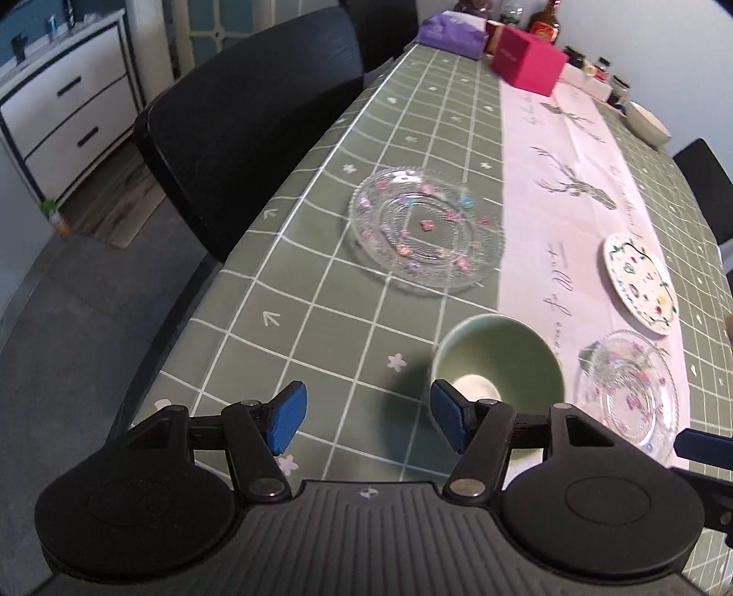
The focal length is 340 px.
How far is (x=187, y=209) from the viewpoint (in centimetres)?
22.2

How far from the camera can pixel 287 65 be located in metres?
0.32

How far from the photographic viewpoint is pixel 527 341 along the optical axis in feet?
0.70

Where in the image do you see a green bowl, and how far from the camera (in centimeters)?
[498, 361], 23.0 centimeters

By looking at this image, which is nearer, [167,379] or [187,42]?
[167,379]

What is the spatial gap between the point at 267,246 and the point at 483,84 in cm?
54.5

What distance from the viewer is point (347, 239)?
0.29 meters

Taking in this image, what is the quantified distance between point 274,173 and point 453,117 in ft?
0.93

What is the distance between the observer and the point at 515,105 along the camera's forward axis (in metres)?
0.50

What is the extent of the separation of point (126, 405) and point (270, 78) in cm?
101.4

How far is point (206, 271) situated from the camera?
1.10m

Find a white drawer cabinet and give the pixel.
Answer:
(63, 119)

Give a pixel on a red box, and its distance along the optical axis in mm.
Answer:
(527, 63), 504 mm

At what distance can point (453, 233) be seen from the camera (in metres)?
0.31

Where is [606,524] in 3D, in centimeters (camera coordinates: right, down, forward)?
(4.4, 4.0, 4.1)

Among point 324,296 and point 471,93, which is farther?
point 471,93

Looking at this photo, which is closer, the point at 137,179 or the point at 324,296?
the point at 324,296

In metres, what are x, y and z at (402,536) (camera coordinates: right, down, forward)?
(0.006, 0.039, 0.048)

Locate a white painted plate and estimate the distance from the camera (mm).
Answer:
[639,281], 324 mm

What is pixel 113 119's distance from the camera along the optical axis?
1.12 m

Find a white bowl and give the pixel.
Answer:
(648, 121)

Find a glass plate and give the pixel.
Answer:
[427, 227]

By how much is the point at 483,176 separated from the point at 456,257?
0.462 feet
